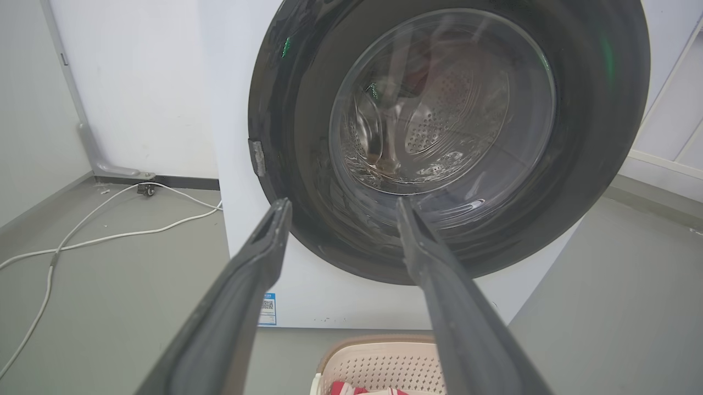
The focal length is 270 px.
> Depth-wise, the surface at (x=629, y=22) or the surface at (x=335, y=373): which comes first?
the surface at (x=629, y=22)
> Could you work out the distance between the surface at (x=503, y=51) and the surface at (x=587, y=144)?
0.169 meters
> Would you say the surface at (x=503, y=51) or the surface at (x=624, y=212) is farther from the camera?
the surface at (x=624, y=212)
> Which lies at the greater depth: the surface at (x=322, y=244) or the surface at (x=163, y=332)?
the surface at (x=163, y=332)
